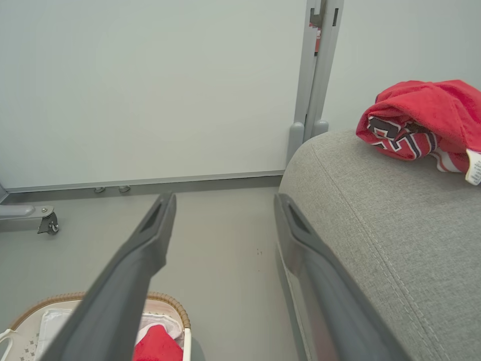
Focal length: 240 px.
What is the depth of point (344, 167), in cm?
34.4
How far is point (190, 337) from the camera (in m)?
0.367
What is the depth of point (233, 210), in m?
0.807
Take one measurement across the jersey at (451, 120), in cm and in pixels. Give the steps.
True size ≈ 9.3 cm
Edges: (438, 159), (464, 82)
Size in the image = √((464 - 438)² + (159 - 82)²) = 81 px
